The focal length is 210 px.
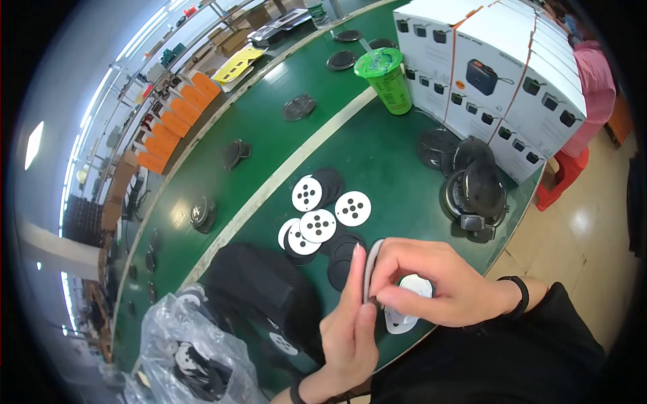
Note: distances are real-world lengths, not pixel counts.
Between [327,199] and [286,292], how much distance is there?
174 millimetres

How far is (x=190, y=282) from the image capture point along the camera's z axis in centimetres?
44.5

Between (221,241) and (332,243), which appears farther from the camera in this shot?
(221,241)

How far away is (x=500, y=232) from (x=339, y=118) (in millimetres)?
396

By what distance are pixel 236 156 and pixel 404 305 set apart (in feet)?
1.664

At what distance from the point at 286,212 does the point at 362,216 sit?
0.493 ft

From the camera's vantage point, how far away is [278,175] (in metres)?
0.431

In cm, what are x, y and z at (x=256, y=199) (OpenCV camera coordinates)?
(-16.4, -2.0, 43.5)

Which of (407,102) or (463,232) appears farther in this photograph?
(407,102)

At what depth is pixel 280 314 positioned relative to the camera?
10.61 inches

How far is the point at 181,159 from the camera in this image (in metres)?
0.610

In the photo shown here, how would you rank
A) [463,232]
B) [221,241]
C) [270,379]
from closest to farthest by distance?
[463,232] → [270,379] → [221,241]

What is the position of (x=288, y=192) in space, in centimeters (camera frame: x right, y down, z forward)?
(-8.7, -3.3, 41.3)

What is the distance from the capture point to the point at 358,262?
15.2cm

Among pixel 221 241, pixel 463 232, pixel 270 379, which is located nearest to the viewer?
pixel 463 232

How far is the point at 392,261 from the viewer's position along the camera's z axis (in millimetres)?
141

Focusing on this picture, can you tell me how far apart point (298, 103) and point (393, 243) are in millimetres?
468

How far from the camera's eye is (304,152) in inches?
16.77

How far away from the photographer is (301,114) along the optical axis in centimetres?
46.6

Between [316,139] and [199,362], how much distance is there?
588mm

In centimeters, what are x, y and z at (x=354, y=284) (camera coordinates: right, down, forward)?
(1.8, 5.8, 14.9)

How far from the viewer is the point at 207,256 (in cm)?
44.3
